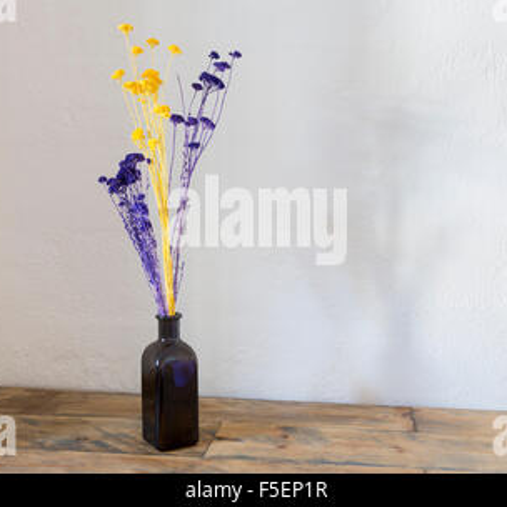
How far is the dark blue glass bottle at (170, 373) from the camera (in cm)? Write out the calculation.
Endpoints: (168, 315), (171, 450)
Actual span ≈ 22.5 cm
Apparent span = √((171 - 168)² + (450 - 315)²) = 135 px
Focal length ≈ 580 px
Distance = focal length · actual span / apparent span = 580 · 22.5 / 135 = 96.7 cm
